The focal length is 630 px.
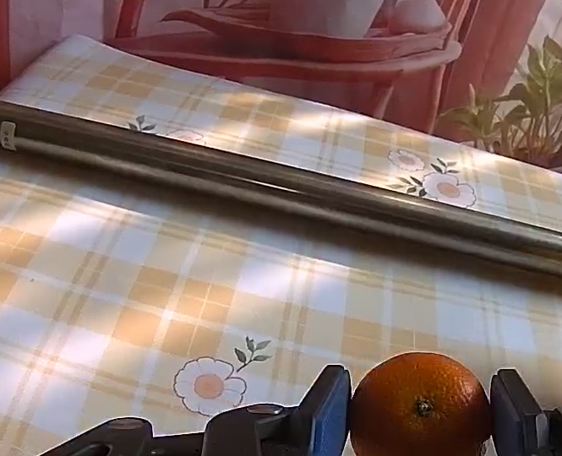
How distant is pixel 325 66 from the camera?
667 mm

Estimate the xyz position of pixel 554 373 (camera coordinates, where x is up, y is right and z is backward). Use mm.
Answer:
(-78, 142, -304)

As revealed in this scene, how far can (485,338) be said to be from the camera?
0.318 metres

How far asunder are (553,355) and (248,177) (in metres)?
0.195

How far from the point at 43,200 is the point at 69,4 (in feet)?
0.834

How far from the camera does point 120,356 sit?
0.896 feet

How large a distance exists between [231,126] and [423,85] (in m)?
0.396

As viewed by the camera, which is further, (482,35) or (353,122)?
(482,35)

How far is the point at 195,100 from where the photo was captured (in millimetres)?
455

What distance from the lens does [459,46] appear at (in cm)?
74.8

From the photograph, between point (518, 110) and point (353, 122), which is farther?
point (518, 110)

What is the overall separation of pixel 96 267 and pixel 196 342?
67 mm

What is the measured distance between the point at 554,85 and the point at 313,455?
2.928 feet

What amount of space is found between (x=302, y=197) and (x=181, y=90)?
0.535 ft

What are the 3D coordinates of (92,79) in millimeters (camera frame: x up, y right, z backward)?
(109, -145, -454)

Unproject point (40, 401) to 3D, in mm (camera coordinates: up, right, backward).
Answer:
(-71, -104, -246)

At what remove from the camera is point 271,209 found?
357 millimetres

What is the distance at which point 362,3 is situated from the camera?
63.2cm

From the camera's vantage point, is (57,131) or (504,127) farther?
(504,127)

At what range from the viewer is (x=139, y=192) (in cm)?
36.0

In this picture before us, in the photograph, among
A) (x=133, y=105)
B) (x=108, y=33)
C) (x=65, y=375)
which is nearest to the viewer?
(x=65, y=375)

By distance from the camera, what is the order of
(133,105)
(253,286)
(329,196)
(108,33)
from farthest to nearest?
(108,33) > (133,105) > (329,196) > (253,286)

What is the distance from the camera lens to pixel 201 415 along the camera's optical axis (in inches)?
10.12
